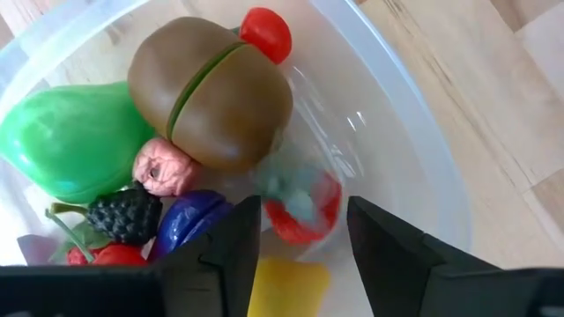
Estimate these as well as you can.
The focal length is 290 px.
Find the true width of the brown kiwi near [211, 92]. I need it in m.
0.060
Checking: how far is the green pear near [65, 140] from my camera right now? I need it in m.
0.102
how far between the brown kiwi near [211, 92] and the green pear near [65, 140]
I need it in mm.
56
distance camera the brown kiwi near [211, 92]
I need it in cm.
9.8
